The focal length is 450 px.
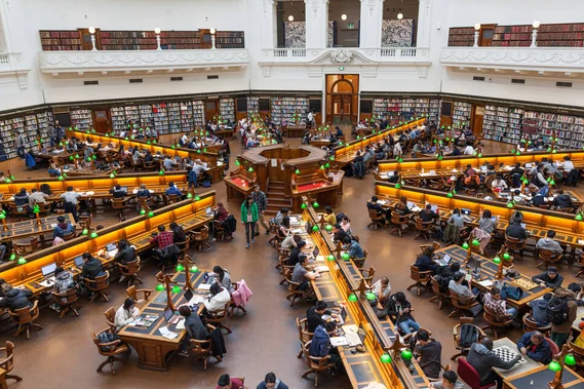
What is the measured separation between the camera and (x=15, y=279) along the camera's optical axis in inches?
341

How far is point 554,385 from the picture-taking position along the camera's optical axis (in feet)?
18.1

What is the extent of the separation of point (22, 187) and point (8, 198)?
629 mm

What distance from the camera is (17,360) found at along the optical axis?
7.44 meters

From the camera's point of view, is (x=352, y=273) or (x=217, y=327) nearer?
(x=217, y=327)

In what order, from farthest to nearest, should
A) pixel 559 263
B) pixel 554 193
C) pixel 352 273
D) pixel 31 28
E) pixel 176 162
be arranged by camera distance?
1. pixel 31 28
2. pixel 176 162
3. pixel 554 193
4. pixel 559 263
5. pixel 352 273

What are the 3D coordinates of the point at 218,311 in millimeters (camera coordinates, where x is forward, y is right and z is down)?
(7783, -1277, 2023)

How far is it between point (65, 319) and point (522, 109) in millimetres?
20235

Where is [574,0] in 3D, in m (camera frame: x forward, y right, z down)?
(18.64, 11.75, -8.08)

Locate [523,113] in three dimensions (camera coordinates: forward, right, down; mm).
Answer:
(20684, 10708, -3744)

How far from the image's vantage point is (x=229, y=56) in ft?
81.2

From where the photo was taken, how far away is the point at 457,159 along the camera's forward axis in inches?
632

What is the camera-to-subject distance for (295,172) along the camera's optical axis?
534 inches

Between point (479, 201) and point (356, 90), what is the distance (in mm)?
15111

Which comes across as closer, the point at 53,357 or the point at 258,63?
the point at 53,357

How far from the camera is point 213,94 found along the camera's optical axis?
25.4 metres

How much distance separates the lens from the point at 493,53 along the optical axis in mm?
20408

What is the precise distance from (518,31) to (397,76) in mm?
6295

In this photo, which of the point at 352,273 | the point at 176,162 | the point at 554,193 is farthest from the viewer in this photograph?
the point at 176,162

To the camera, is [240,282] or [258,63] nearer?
[240,282]

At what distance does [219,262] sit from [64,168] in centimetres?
835

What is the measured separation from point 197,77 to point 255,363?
20.5 metres

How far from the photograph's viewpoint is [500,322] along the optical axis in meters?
7.51
